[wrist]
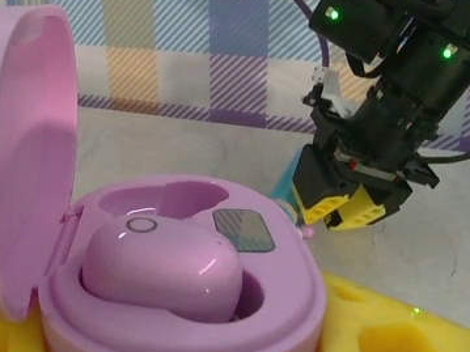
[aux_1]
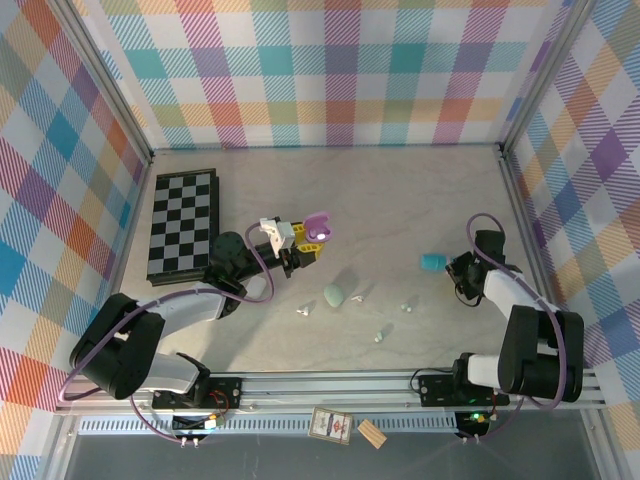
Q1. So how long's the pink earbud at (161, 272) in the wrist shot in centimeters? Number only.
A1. 2.1

